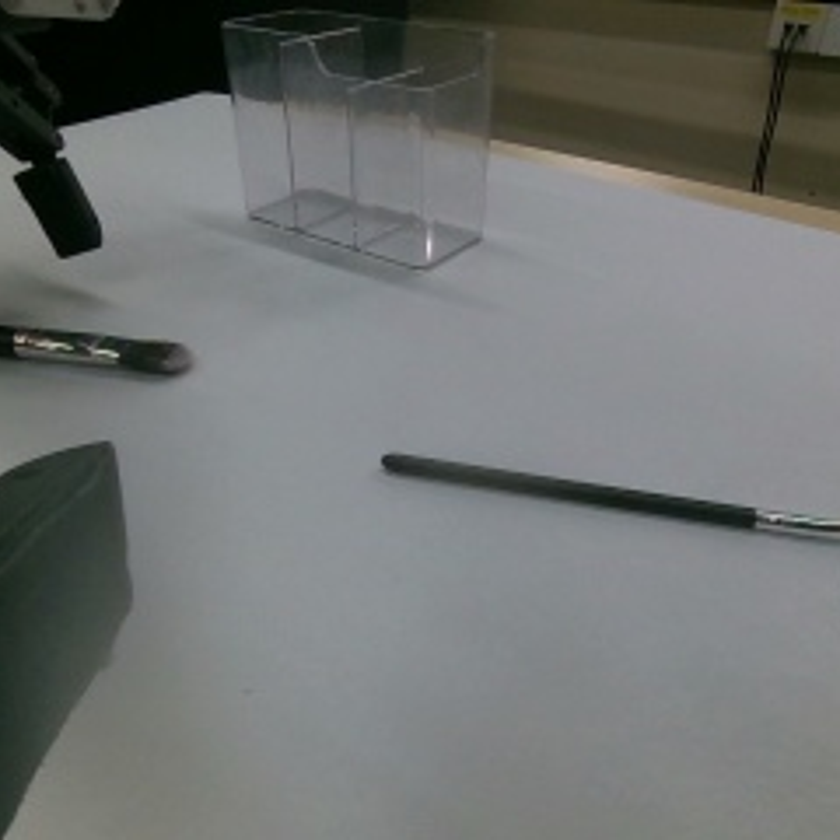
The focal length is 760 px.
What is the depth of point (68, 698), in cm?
7.2
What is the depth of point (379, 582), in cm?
21.0
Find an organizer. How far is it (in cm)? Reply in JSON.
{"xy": [362, 92], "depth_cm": 33.9}
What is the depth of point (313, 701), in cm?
17.9
